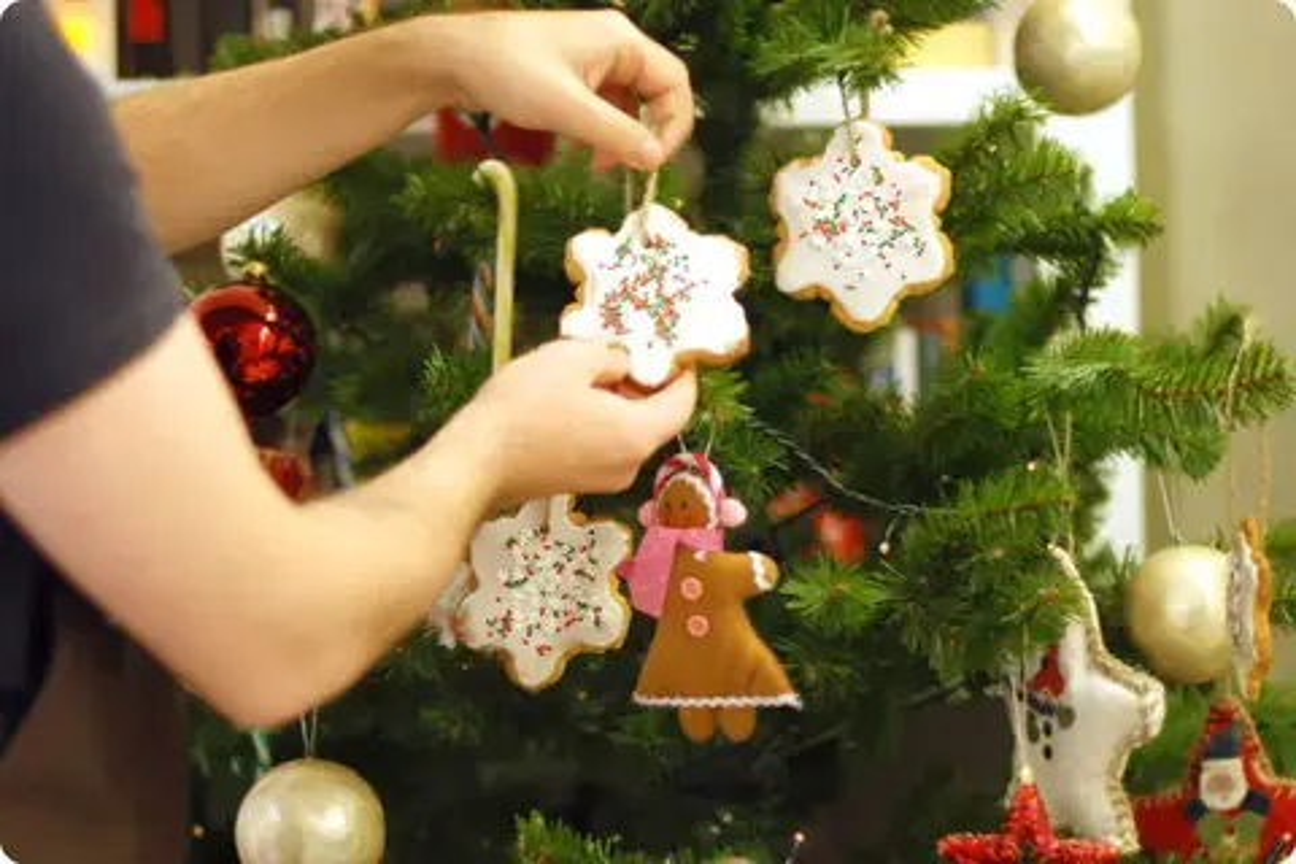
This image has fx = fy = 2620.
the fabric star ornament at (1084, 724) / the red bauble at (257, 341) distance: 416 millimetres
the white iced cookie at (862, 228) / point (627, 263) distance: 108 millimetres
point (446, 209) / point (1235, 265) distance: 542 millimetres
